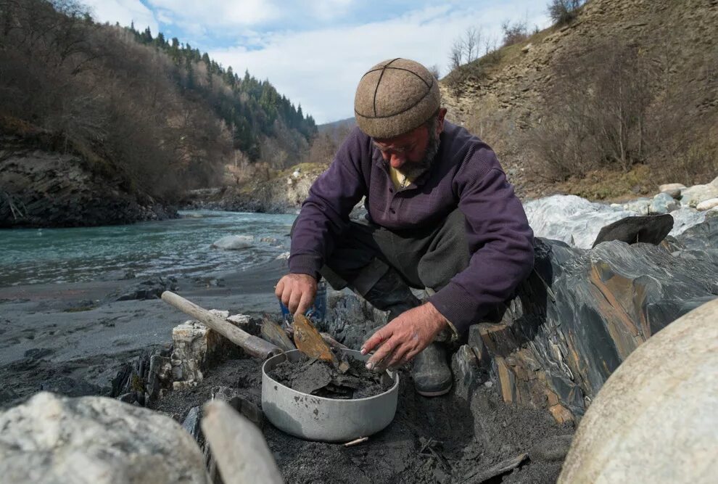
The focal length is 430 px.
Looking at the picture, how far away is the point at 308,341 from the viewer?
2.14 metres

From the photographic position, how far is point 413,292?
3.15 m

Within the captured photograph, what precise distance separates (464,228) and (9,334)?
3843mm

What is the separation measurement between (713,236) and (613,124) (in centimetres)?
1141

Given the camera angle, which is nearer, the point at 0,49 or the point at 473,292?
the point at 473,292

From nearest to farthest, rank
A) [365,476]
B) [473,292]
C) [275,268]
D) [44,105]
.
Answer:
[365,476]
[473,292]
[275,268]
[44,105]

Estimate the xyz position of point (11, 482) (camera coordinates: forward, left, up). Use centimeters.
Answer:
(63, 51, -35)

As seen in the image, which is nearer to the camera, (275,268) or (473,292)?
(473,292)

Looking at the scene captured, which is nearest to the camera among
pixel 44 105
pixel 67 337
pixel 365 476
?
pixel 365 476

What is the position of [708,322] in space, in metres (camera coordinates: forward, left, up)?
(1.05, -0.85, -0.20)

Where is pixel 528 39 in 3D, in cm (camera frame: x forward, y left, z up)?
(2530, -989, 1182)

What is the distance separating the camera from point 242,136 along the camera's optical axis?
73.0 metres

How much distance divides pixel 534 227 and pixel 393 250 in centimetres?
425

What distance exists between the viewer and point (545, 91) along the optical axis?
18.9m

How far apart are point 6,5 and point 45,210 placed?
13.1 m

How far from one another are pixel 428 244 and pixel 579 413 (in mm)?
1227

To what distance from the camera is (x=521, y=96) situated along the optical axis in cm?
2341

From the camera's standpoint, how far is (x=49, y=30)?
25344 millimetres

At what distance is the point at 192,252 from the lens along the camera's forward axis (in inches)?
406

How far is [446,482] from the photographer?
1.72 m

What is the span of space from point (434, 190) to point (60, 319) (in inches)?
152

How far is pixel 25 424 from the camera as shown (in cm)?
74

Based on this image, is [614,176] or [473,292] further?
[614,176]
